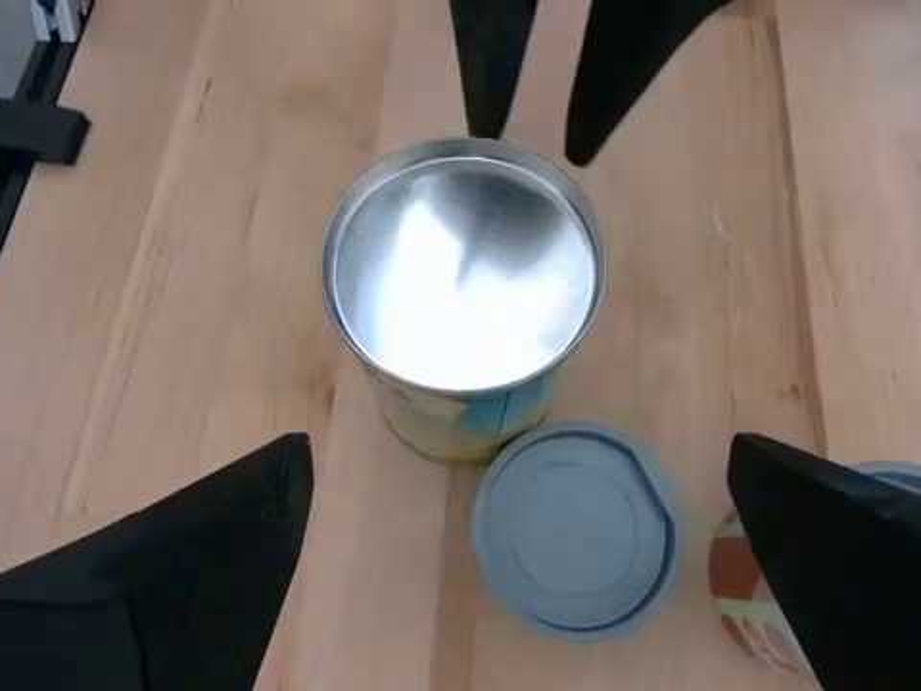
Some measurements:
> Robot, how far are your fingertips from the can at (465, 246), in cm? Round it.
6
